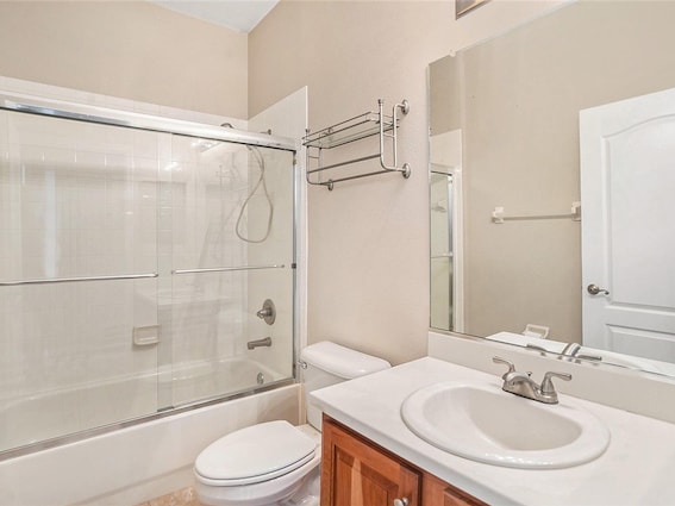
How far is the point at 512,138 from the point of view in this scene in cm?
125

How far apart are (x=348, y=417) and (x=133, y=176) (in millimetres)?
1785

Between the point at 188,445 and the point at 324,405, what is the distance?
121 cm

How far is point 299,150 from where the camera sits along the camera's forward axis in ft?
7.60

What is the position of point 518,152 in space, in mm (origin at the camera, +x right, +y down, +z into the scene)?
(578, -319, 1243)

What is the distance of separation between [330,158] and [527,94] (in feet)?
3.47

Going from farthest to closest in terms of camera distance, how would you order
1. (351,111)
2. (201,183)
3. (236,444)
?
(201,183)
(351,111)
(236,444)

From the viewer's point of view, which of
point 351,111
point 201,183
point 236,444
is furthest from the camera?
point 201,183

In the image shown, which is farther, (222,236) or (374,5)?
(222,236)

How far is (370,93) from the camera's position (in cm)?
177

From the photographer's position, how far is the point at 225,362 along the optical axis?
7.55 ft

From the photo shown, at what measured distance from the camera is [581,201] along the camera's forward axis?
3.59 ft

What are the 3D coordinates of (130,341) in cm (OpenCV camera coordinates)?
(-116, 49, 221)

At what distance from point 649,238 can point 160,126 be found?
6.51 feet

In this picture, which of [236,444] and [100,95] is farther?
[100,95]

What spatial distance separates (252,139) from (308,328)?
43.9 inches

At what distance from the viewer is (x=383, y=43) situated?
1.69 m

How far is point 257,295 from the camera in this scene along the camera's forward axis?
2.38 m

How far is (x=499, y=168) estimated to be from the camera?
1.30 metres

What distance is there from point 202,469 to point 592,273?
141 centimetres

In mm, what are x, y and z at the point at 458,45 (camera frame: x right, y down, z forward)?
(433, -737, 1390)

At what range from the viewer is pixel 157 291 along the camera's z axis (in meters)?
2.15

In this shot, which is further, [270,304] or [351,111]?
[270,304]
